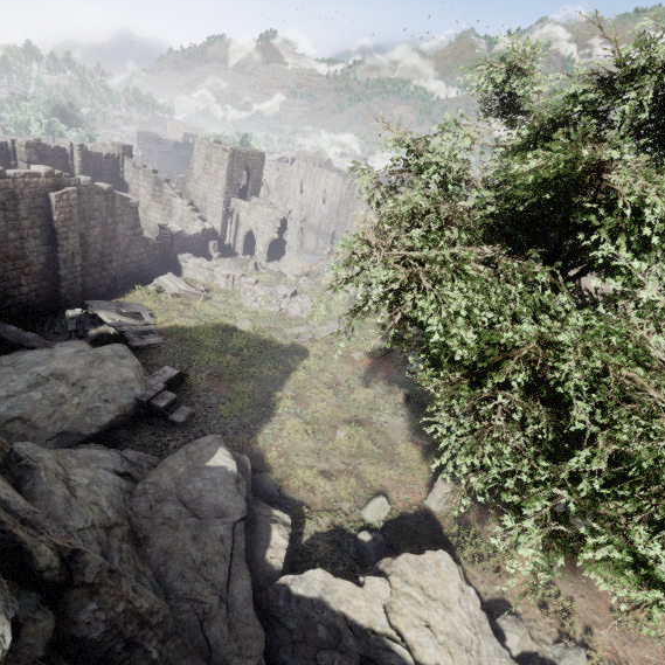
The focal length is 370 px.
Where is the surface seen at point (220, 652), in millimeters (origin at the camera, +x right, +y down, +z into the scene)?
(-1999, 5656, 6758)

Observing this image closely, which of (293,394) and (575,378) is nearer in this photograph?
(575,378)

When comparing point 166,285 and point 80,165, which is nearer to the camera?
point 166,285

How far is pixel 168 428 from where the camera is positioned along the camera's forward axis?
14.0 metres

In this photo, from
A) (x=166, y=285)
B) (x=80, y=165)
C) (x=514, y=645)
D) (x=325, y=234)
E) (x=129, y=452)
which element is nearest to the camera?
(x=514, y=645)

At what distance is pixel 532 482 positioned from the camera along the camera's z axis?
6.23 metres

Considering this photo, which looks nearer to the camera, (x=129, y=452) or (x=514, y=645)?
(x=514, y=645)

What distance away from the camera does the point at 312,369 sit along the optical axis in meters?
19.5

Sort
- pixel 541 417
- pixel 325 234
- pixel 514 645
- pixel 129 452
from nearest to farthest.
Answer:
pixel 541 417 → pixel 514 645 → pixel 129 452 → pixel 325 234

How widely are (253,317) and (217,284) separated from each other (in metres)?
5.79

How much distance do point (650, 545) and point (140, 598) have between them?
6.86 metres

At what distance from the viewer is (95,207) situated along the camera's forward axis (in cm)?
2044

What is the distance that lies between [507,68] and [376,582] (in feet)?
38.0

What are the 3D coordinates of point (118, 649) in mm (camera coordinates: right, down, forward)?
(-2995, 4413, 5267)

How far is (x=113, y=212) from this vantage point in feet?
71.6

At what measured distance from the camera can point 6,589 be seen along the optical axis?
4097 millimetres

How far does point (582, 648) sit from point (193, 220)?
111 ft

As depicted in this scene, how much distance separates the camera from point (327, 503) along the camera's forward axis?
12.3 meters

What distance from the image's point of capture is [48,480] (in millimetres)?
7625

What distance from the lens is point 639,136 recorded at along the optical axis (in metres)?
6.38

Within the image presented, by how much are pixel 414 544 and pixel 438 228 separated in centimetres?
927

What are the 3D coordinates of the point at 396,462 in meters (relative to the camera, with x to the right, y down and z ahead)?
(2.42, 4.91, 14.56)

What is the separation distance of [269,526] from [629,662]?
370 inches
